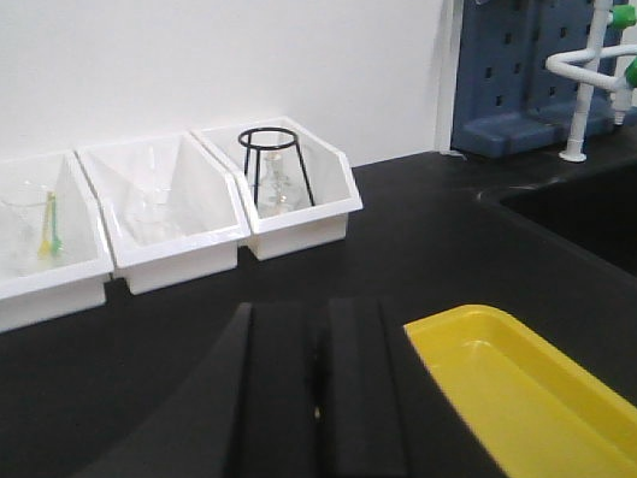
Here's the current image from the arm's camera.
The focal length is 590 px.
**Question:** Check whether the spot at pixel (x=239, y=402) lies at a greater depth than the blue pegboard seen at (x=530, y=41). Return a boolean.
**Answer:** false

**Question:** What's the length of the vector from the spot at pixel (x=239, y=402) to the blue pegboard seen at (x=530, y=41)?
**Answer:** 1.110 m

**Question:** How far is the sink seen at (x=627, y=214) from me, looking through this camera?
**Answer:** 1.091 m

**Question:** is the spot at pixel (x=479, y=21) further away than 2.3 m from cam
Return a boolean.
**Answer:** false

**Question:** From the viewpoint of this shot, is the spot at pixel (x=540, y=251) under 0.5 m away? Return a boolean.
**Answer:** false

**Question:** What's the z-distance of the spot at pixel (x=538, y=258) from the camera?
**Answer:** 0.759 m

